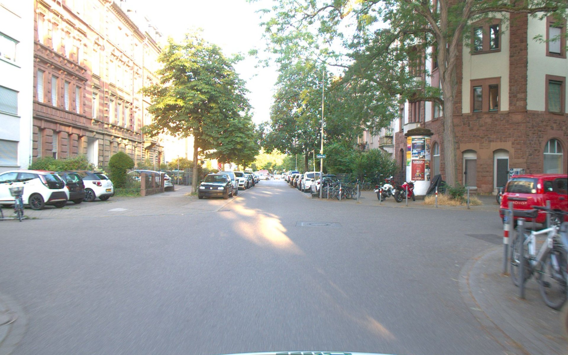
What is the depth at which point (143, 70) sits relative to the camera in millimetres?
53661

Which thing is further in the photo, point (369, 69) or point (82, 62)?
point (82, 62)

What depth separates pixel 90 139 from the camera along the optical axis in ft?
133

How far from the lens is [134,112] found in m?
50.2

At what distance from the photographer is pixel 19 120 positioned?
90.8 ft

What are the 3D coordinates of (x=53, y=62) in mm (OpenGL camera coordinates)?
(-15398, 7008, -31260)

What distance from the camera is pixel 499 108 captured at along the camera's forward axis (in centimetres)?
3179

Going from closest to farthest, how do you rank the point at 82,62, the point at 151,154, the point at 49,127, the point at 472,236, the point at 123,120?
the point at 472,236, the point at 49,127, the point at 82,62, the point at 123,120, the point at 151,154

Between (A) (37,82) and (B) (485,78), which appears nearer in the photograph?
(A) (37,82)

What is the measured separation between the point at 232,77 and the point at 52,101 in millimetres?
12513

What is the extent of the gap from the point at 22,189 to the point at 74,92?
19.0 m

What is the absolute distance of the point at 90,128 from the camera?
37.8m

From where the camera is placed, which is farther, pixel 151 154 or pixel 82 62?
pixel 151 154

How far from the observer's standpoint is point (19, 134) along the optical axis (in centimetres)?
2763

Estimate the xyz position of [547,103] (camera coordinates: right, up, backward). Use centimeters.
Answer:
(1715, 445, -3164)

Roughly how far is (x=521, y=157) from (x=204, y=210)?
21.9m

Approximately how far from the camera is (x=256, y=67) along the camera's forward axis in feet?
76.3

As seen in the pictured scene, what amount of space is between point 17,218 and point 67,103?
833 inches

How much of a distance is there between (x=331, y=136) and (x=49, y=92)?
107 feet

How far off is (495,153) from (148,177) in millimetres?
23528

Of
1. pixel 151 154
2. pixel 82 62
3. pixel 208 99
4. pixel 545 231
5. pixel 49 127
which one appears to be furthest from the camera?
pixel 151 154

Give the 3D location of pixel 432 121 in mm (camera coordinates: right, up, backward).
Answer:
(11150, 3938, -36944)

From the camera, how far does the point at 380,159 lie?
43.8 m
